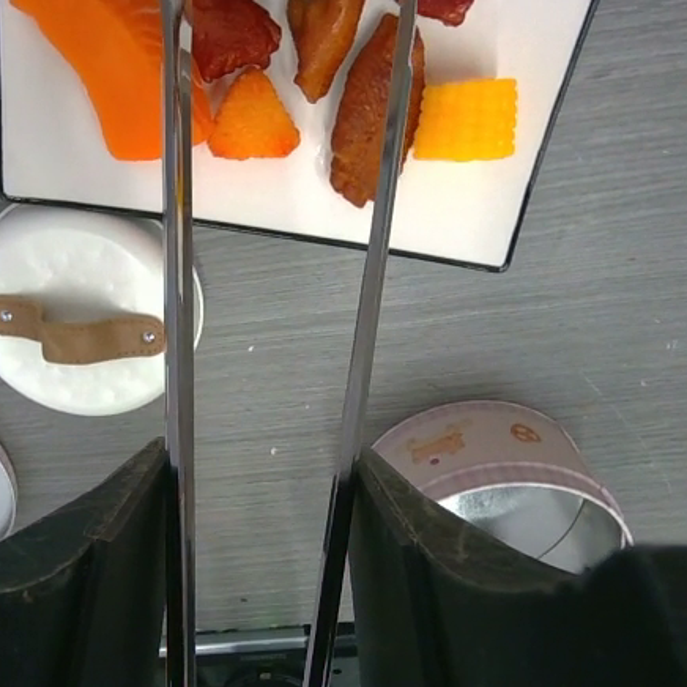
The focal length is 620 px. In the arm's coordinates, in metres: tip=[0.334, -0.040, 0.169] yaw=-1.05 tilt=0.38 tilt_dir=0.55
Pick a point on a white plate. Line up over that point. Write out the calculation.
White plate: pixel (460, 211)
Spot straight below the gripper: (265, 256)
Gap right in the image ≈ 0.080 m
Gap up in the image ≈ 0.028 m
Image right, in the arm's axes = (cos(yaw), sin(yaw)) = (cos(-1.05), sin(-1.05)) = (0.498, -0.867)
Image up, in the arm's axes = (-sin(yaw), cos(yaw)) = (0.867, 0.498)
Move = gap right × image right + gap up × image up = 0.080 × (0.498, -0.867) + 0.028 × (0.867, 0.498) = (0.064, -0.055) m
Target = tip + move = (0.334, -0.040) + (0.064, -0.055) = (0.398, -0.095) m
Distance to move = √(0.064² + (-0.055)²) = 0.084 m
Lined up to begin with (within 0.02 m)? 0.084 ≥ 0.02, so no
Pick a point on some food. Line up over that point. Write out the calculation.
Food: pixel (358, 129)
Spot straight below the gripper: (265, 256)
Gap right in the image ≈ 0.035 m
Gap up in the image ≈ 0.059 m
Image right, in the arm's axes = (cos(yaw), sin(yaw)) = (cos(-1.05), sin(-1.05)) = (0.498, -0.867)
Image up, in the arm's axes = (-sin(yaw), cos(yaw)) = (0.867, 0.498)
Move = gap right × image right + gap up × image up = 0.035 × (0.498, -0.867) + 0.059 × (0.867, 0.498) = (0.069, -0.001) m
Target = tip + move = (0.334, -0.040) + (0.069, -0.001) = (0.403, -0.041) m
Distance to move = √(0.069² + (-0.001)²) = 0.069 m
Lined up to begin with (within 0.02 m)? 0.069 ≥ 0.02, so no
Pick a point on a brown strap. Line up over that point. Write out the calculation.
Brown strap: pixel (8, 314)
Spot straight below the gripper: (265, 256)
Gap right in the image ≈ -0.114 m
Gap up in the image ≈ -0.021 m
Image right, in the arm's axes = (cos(yaw), sin(yaw)) = (cos(-1.05), sin(-1.05)) = (0.498, -0.867)
Image up, in the arm's axes = (-sin(yaw), cos(yaw)) = (0.867, 0.498)
Move = gap right × image right + gap up × image up = -0.114 × (0.498, -0.867) + (-0.021) × (0.867, 0.498) = (-0.075, 0.088) m
Target = tip + move = (0.334, -0.040) + (-0.075, 0.088) = (0.259, 0.048) m
Distance to move = √((-0.075)² + 0.088²) = 0.116 m
Lined up to begin with (within 0.02 m)? 0.116 ≥ 0.02, so no
